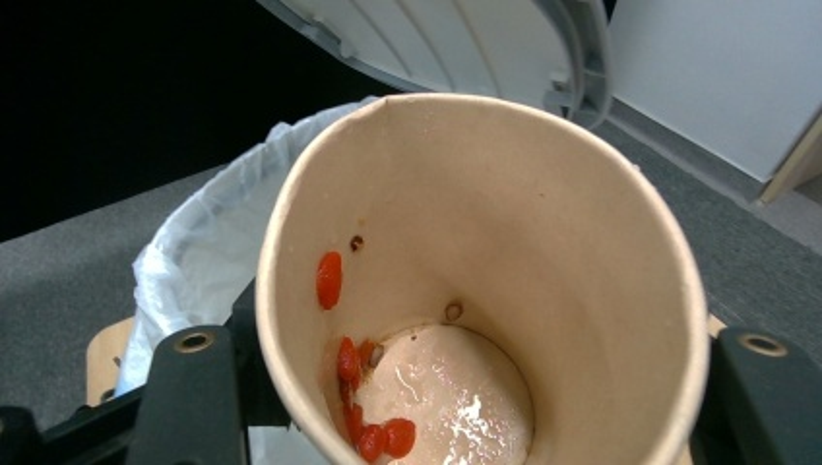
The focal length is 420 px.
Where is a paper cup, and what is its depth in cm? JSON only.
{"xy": [514, 227], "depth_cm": 12.1}
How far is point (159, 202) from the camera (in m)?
1.513
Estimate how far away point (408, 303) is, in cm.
16.0
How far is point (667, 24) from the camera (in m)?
1.358
